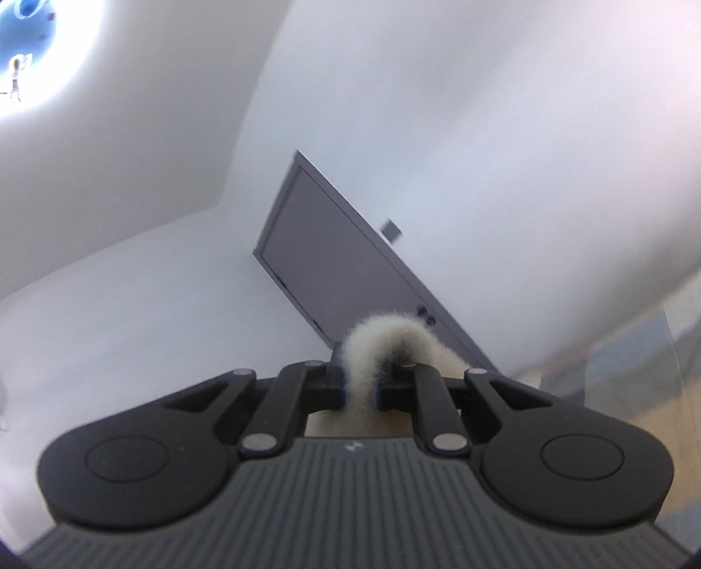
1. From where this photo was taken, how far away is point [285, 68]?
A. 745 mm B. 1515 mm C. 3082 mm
B
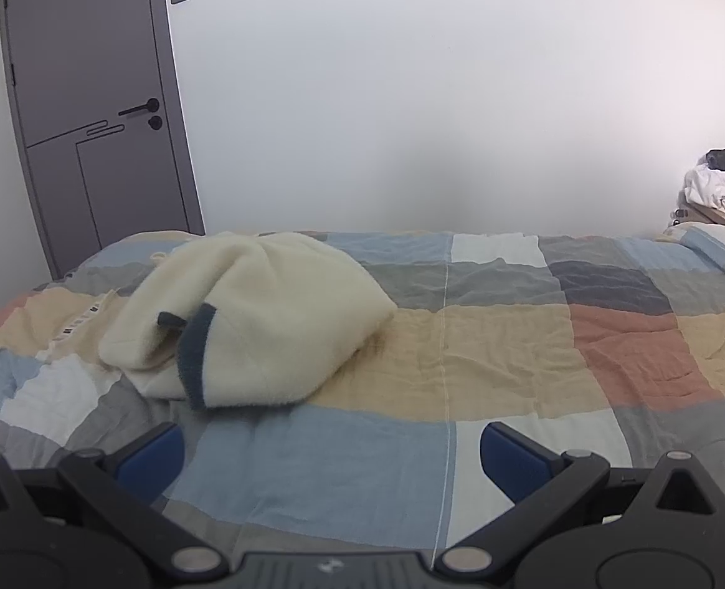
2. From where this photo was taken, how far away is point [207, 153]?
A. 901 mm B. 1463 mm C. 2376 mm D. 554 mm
B
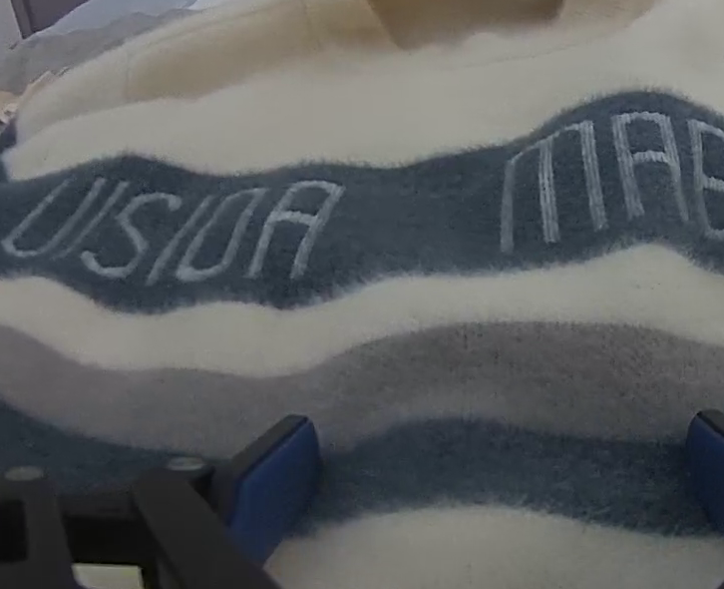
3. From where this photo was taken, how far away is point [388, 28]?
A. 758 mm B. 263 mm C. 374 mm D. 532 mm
C
